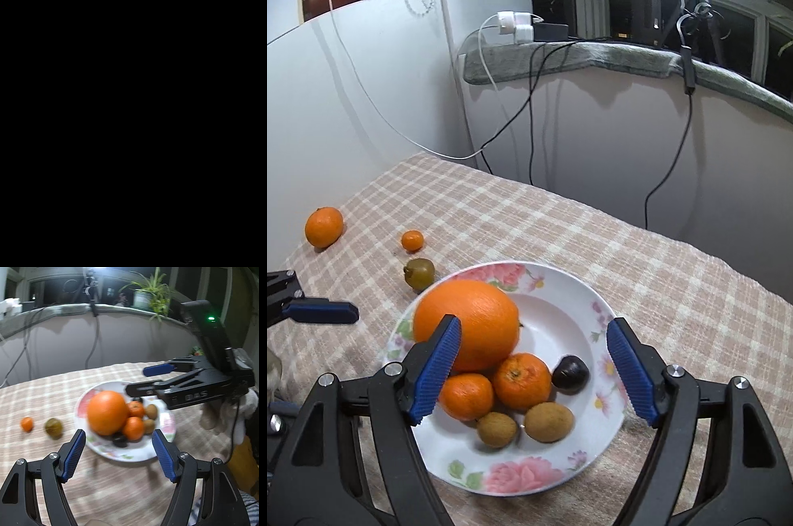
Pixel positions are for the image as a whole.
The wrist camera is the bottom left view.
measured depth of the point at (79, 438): 101 millimeters
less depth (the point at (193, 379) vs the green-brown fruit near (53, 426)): The point at (193, 379)
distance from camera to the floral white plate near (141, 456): 155 millimeters
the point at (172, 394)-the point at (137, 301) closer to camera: The point at (172, 394)
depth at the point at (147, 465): 173 millimeters
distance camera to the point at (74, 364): 468 millimeters
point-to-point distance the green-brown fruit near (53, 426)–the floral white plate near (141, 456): 142 millimeters
